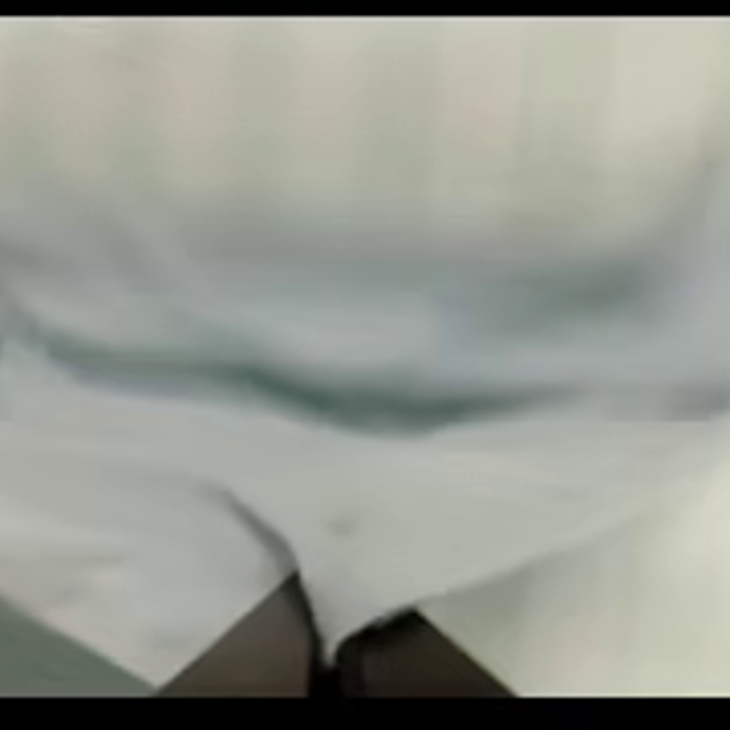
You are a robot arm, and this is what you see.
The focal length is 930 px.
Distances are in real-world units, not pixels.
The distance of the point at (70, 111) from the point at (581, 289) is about 23cm.
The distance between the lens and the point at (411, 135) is 40cm.
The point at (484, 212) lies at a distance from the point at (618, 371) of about 9cm.
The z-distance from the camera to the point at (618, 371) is 40cm.
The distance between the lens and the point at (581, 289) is 40cm.
